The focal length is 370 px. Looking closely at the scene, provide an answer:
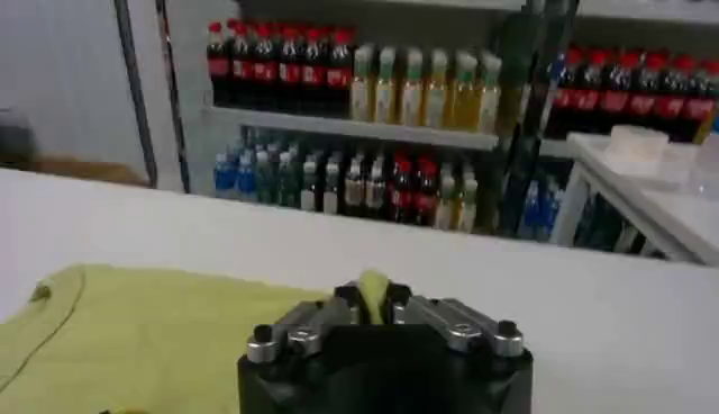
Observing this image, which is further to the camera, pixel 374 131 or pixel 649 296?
pixel 374 131

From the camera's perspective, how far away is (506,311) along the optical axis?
11.42 inches

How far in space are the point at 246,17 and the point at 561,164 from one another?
1150 mm

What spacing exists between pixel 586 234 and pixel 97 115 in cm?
221.0

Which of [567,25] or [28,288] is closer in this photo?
[28,288]

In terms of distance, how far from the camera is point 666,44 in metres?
1.122

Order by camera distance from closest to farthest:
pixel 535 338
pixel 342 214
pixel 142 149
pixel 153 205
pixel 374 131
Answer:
pixel 535 338 → pixel 153 205 → pixel 374 131 → pixel 342 214 → pixel 142 149

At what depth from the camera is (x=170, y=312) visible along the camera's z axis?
270 millimetres

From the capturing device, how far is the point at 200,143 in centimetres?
136.3

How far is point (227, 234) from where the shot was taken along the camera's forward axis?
1.198 feet

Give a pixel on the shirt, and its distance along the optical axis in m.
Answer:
[146,336], 0.248 m

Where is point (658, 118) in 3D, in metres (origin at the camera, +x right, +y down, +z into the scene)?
(0.804, -0.252, 0.980)

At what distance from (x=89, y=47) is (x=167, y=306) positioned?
1.989 metres

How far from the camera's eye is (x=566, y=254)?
366mm

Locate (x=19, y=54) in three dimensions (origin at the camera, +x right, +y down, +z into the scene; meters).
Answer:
(-1.648, -0.757, 1.751)

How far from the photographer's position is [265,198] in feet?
3.833

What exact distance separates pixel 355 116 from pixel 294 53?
23.9 cm

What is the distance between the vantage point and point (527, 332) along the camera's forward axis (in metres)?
0.270
